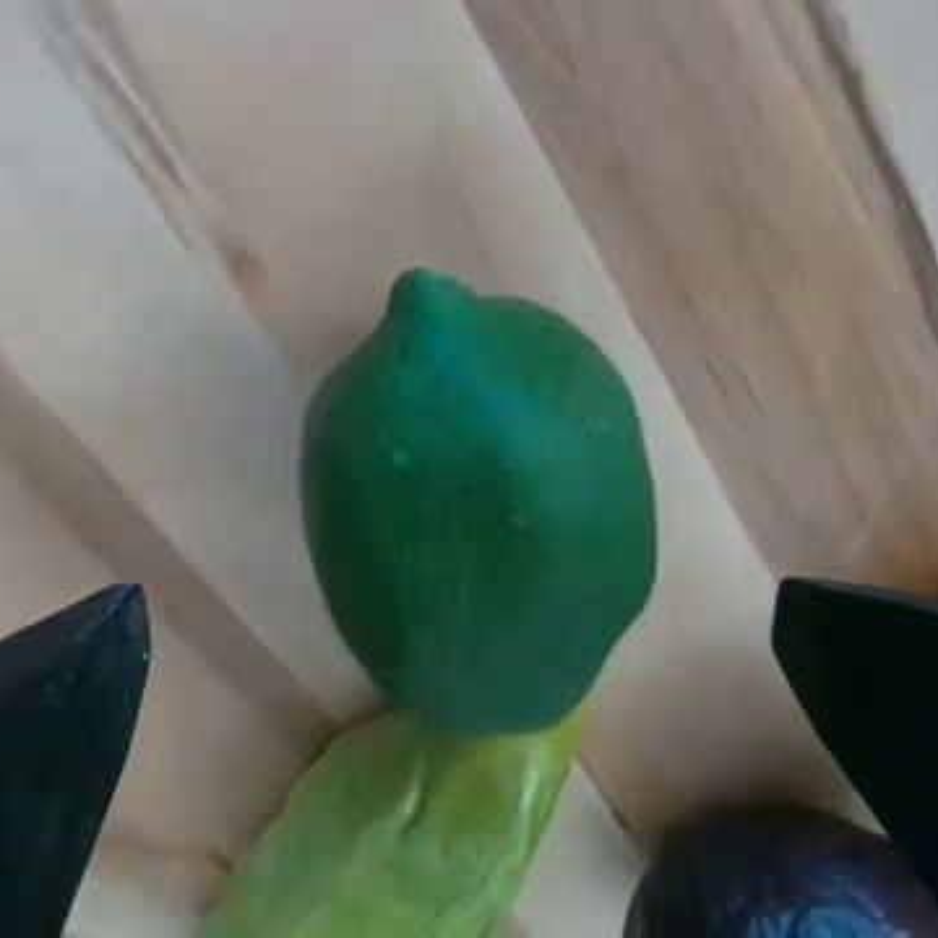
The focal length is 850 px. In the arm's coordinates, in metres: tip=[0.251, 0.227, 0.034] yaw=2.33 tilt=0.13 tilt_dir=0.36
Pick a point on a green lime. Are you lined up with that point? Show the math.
Green lime: at (478, 504)
Going straight down, the gripper lands at: (471, 614)
Gap right in the image ≈ 0.000 m
Gap up in the image ≈ 0.016 m
Image right, in the arm's axes = (cos(yaw), sin(yaw)) = (cos(2.33), sin(2.33)) = (-0.688, 0.725)
Image up, in the arm's axes = (-sin(yaw), cos(yaw)) = (-0.725, -0.688)
Move = gap right · image right + gap up · image up = 0.000 · (-0.688, 0.725) + 0.016 · (-0.725, -0.688) = (-0.012, -0.011) m
New position = tip + move = (0.251, 0.227) + (-0.012, -0.011) = (0.239, 0.216) m
Length of the move = √((-0.012)² + (-0.011)²) = 0.016 m
Lined up (within 0.02 m)? 0.016 < 0.02, so yes
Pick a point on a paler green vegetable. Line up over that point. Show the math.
Paler green vegetable: at (399, 835)
Going straight down, the gripper lands at: (471, 614)
Gap right in the image ≈ -0.009 m
Gap up in the image ≈ -0.056 m
Image right, in the arm's axes = (cos(yaw), sin(yaw)) = (cos(2.33), sin(2.33)) = (-0.688, 0.725)
Image up, in the arm's axes = (-sin(yaw), cos(yaw)) = (-0.725, -0.688)
Move = gap right · image right + gap up · image up = -0.009 · (-0.688, 0.725) + (-0.056) · (-0.725, -0.688) = (0.047, 0.032) m
New position = tip + move = (0.251, 0.227) + (0.047, 0.032) = (0.298, 0.259) m
Length of the move = √(0.047² + 0.032²) = 0.057 m
Lined up to begin with (within 0.02 m)? 0.057 ≥ 0.02, so no
